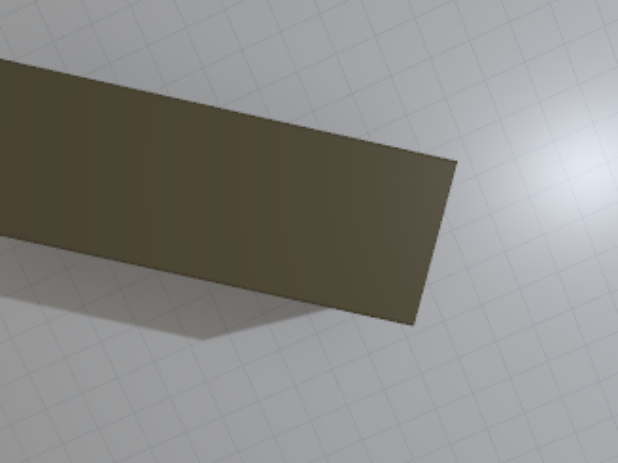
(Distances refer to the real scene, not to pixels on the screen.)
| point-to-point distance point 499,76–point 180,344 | 16 centimetres |
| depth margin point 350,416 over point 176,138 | 8 centimetres |
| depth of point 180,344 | 28 centimetres |
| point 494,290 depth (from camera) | 30 centimetres |
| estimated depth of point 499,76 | 30 centimetres |
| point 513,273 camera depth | 30 centimetres |
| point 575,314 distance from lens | 31 centimetres |
